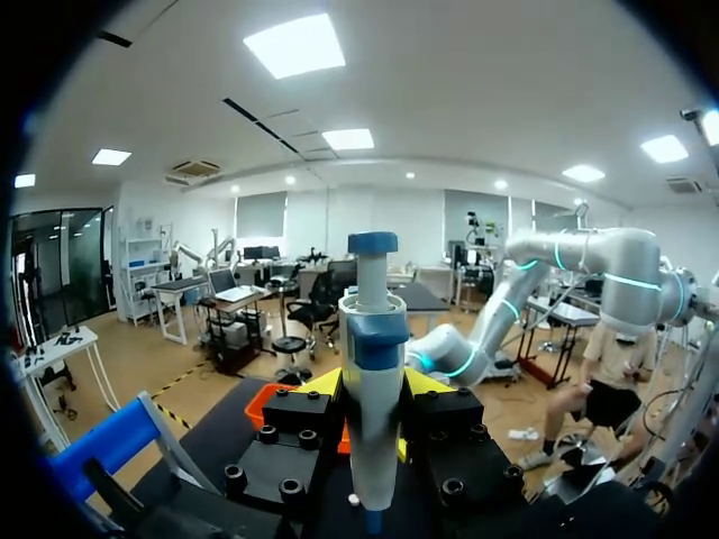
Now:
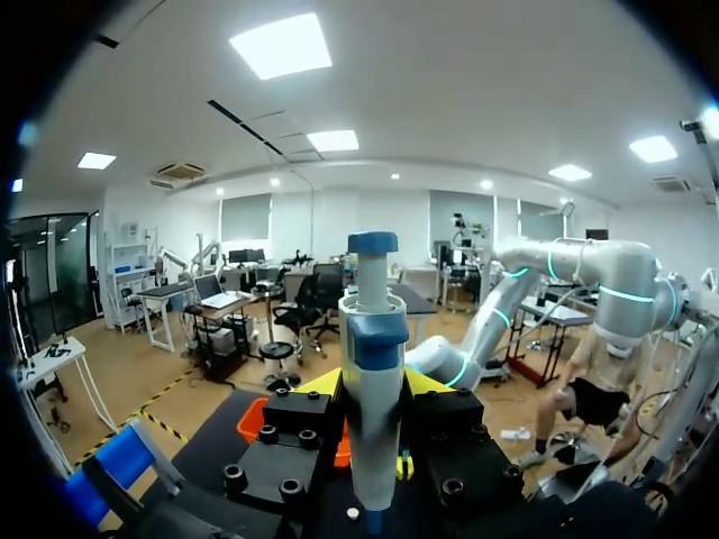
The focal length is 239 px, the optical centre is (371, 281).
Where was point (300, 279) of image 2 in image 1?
[314, 275]
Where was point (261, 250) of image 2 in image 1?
[276, 248]
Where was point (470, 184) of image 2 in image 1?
[484, 184]
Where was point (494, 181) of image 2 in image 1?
[509, 181]
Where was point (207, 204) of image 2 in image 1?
[222, 201]
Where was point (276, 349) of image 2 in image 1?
[289, 343]
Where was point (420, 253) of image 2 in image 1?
[434, 252]
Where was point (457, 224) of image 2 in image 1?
[471, 222]
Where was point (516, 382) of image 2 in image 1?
[526, 382]
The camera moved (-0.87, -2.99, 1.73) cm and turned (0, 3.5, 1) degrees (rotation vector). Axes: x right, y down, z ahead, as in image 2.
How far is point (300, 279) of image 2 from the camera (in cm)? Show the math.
Same point in image 1: (314, 275)
Lens distortion: small
Without the rotation = (314, 275) rotated by (0, -3.5, -1) degrees = (298, 276)
Shift in y = 276 - 279 = -3 px, too small to triangulate
Depth by eye ≈ 386.4 cm
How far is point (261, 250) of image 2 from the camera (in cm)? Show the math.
Same point in image 1: (276, 248)
Lens distortion: too large to triangulate
Depth by eye ≈ 525.1 cm
